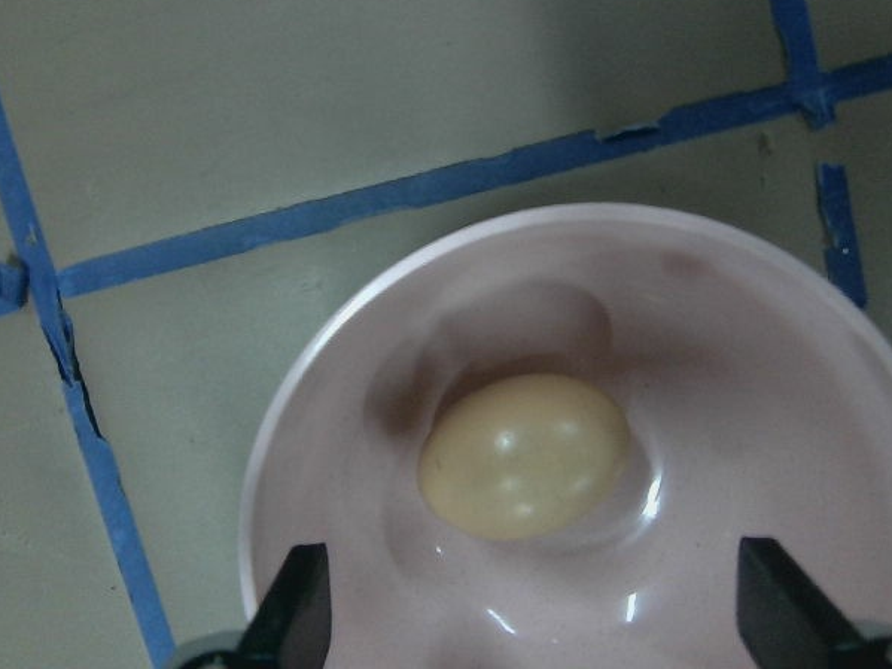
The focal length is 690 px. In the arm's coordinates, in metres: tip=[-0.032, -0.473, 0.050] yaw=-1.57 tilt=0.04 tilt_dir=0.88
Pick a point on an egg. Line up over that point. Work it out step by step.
Egg: at (527, 452)
Where the gripper would land: (525, 529)
Offset right in the picture ≈ 0.001 m
Offset up in the picture ≈ 0.021 m
Picture right, in the arm's axes = (cos(yaw), sin(yaw)) = (cos(-1.57), sin(-1.57)) = (0.001, -1.000)
Picture up, in the arm's axes = (-sin(yaw), cos(yaw)) = (1.000, 0.001)
Move = offset right × picture right + offset up × picture up = 0.001 × (0.001, -1.000) + 0.021 × (1.000, 0.001) = (0.021, -0.001) m
Goal = tip + move = (-0.032, -0.473) + (0.021, -0.001) = (-0.011, -0.474) m
Distance to move = √(0.021² + (-0.001)²) = 0.021 m
Lined up already (within 0.02 m)? 0.021 ≥ 0.02, so no
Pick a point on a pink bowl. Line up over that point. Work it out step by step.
Pink bowl: at (779, 419)
Where the gripper would land: (525, 529)
Offset right in the picture ≈ 0.066 m
Offset up in the picture ≈ 0.028 m
Picture right, in the arm's axes = (cos(yaw), sin(yaw)) = (cos(-1.57), sin(-1.57)) = (0.001, -1.000)
Picture up, in the arm's axes = (-sin(yaw), cos(yaw)) = (1.000, 0.001)
Move = offset right × picture right + offset up × picture up = 0.066 × (0.001, -1.000) + 0.028 × (1.000, 0.001) = (0.028, -0.066) m
Goal = tip + move = (-0.032, -0.473) + (0.028, -0.066) = (-0.004, -0.539) m
Distance to move = √(0.028² + (-0.066)²) = 0.072 m
Lined up already (within 0.02 m)? 0.072 ≥ 0.02, so no
